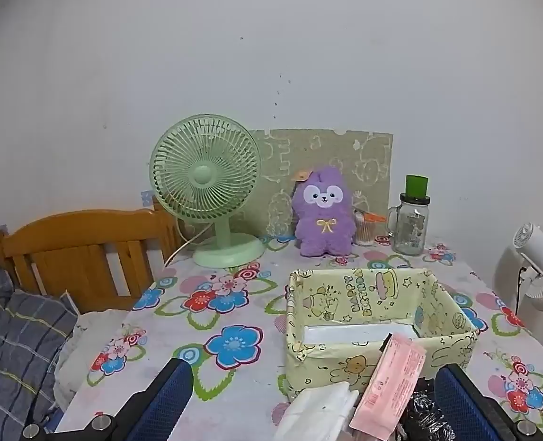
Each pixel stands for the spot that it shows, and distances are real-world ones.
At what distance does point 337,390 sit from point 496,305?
41.0cm

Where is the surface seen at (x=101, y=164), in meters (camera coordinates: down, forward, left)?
(-0.189, 0.754, 0.508)

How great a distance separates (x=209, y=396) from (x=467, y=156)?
32.82 inches

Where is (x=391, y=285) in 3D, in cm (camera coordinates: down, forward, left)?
(8.5, 36.4, -16.3)

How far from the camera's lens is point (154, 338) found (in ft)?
1.308

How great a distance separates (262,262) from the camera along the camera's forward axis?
0.633 m

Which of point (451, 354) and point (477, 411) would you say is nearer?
point (477, 411)

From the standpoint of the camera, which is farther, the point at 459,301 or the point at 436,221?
the point at 436,221

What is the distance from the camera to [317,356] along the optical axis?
0.746ft

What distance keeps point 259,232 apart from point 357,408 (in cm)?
62.1

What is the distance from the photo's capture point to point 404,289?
0.363 meters

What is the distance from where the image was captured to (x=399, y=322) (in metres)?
0.375

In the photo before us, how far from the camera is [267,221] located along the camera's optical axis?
78.3 centimetres

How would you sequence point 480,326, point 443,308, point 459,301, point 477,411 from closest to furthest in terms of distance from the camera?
point 477,411
point 443,308
point 480,326
point 459,301

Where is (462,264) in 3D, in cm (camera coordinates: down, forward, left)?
(8.6, 57.0, -44.3)

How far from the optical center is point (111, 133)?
2.393ft

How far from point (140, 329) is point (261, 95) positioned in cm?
58.3

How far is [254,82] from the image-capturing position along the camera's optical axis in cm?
67.9

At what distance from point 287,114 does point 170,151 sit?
0.318 metres

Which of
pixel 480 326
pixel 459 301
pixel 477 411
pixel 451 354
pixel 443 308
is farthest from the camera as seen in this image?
pixel 459 301

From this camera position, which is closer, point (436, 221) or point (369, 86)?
point (369, 86)

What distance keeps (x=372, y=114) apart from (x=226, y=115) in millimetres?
365

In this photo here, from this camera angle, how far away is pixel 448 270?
54.4 centimetres
